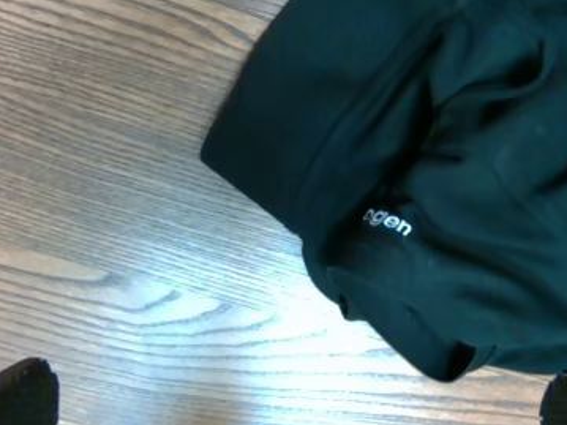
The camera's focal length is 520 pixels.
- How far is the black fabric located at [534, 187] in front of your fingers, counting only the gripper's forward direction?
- 17.1 centimetres.
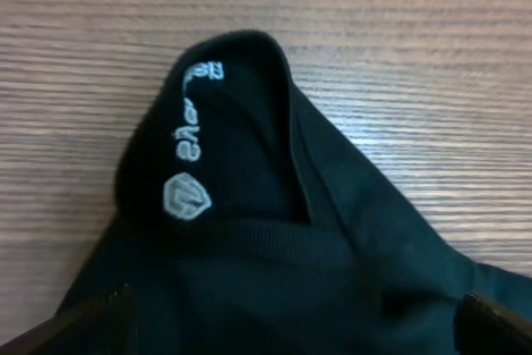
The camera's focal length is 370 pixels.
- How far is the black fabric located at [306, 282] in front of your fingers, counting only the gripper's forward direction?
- 4.9 centimetres.
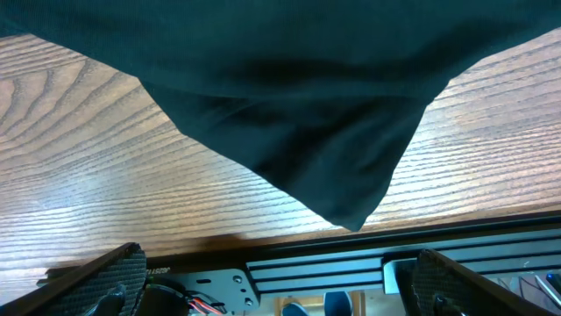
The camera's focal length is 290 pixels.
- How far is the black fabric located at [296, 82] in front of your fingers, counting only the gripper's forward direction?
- 12.7 centimetres.
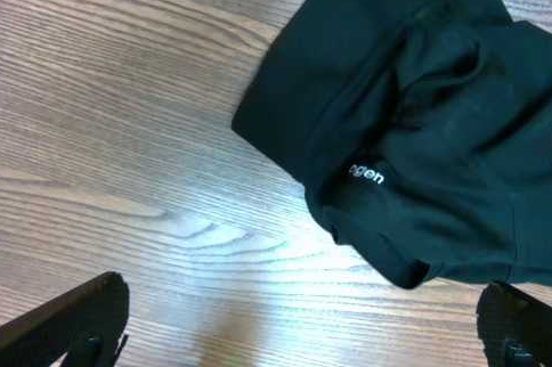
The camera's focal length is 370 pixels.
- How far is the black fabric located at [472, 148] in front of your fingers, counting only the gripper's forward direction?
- 17.1 centimetres.
